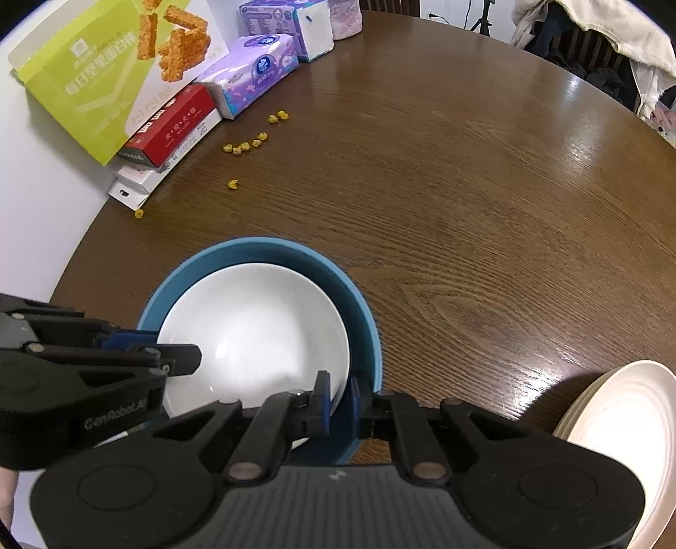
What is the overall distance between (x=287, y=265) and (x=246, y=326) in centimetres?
4.0

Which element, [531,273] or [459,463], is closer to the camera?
[459,463]

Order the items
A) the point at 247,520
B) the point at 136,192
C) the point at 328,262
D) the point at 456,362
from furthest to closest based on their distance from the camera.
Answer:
the point at 136,192 > the point at 456,362 > the point at 328,262 > the point at 247,520

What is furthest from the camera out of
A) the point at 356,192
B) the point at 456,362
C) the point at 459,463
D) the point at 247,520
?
the point at 356,192

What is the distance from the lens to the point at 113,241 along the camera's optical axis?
290mm

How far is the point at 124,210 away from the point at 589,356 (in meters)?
0.51

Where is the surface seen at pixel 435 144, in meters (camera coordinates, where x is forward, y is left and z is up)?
(0.284, -0.100, 0.167)

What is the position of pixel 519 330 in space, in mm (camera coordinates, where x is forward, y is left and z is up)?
(220, -143, -20)

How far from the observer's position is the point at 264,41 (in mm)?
289

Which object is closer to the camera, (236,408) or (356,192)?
(236,408)

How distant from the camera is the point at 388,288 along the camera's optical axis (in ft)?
0.79

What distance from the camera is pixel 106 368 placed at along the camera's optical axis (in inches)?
3.48

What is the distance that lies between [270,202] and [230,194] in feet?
0.15

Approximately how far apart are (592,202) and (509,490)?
0.36 meters

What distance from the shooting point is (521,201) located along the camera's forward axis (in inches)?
10.06

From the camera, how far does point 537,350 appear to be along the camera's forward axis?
0.21m

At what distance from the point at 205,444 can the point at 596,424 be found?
0.831 feet

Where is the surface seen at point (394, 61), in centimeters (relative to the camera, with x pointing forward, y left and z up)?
(34.7, -8.1, 35.2)

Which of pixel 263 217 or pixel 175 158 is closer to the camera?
pixel 263 217

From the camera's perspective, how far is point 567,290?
225mm

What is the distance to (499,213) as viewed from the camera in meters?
0.25

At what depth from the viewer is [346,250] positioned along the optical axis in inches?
9.99

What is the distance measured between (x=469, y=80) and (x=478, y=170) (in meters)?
0.19
